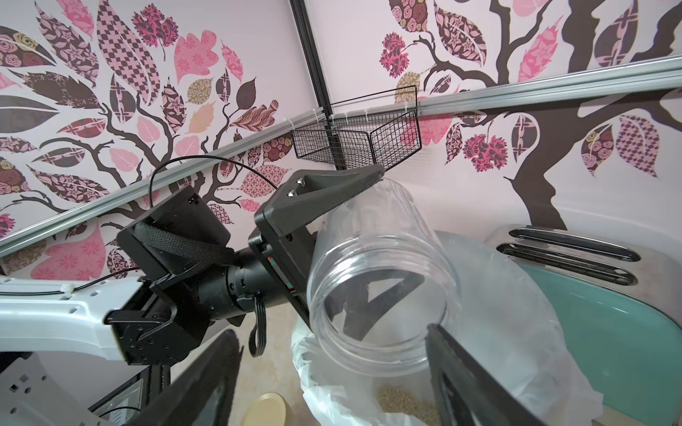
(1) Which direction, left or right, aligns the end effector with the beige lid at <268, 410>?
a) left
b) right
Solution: a
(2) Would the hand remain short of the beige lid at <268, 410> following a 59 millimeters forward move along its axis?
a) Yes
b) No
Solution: a
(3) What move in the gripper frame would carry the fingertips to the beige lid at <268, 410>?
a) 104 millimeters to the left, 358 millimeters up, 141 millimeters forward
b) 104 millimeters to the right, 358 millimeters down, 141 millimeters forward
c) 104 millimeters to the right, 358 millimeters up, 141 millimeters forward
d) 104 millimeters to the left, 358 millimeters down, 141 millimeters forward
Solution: d
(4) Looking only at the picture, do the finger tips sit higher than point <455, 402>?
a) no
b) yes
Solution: b
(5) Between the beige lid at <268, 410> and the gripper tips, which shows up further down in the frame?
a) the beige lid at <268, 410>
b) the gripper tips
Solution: a
